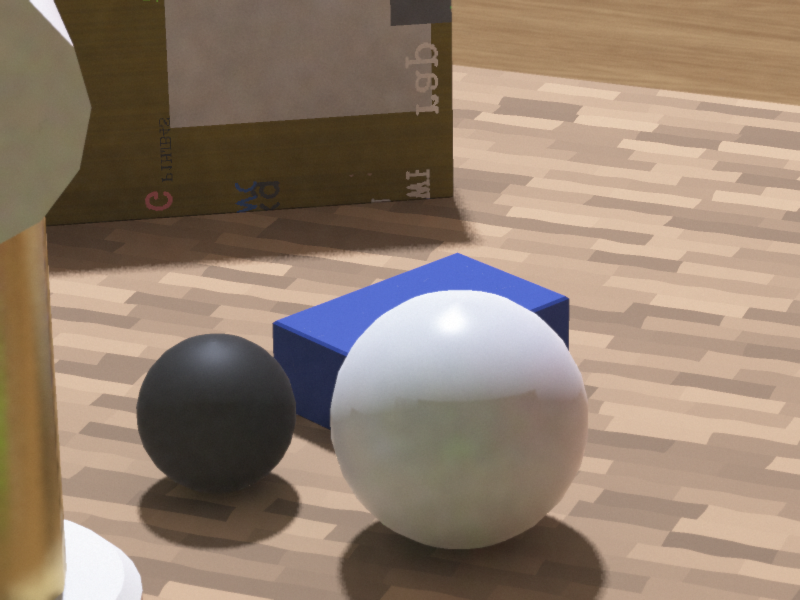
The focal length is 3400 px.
**Determine the distance from the spot at pixel x=41, y=548 to the ball at x=459, y=419. Measure in cm. Roughly is fine. Use a full sentence.**
The segment joining the spot at pixel x=41, y=548 and the ball at x=459, y=419 has a length of 12 centimeters.

**110 centimeters — is the ball at x=459, y=419 closer than that to the camera?**
Yes.

**distance from the spot at pixel x=254, y=79 to the spot at pixel x=739, y=434? Measure in cm. Roughly is fine. Use a full sentence.**
The vector from the spot at pixel x=254, y=79 to the spot at pixel x=739, y=434 has a length of 22 centimeters.

**How far away from the viewer does the spot at pixel x=343, y=202 sit? Measure in cm. Roughly is fine. Use a full sentence.**
The scene depth at the spot at pixel x=343, y=202 is 110 centimeters.

**Where along the depth axis is the spot at pixel x=88, y=92, counting from the camera? Measure in cm. Roughly is fine. Use a full sentence.**
Looking through the camera, the spot at pixel x=88, y=92 is about 107 centimeters away.

**Please report the distance between the lens and the spot at pixel x=298, y=82. Measure in cm. Roughly is fine. Use a full sentence.**
The spot at pixel x=298, y=82 lies at roughly 108 centimeters from the camera.

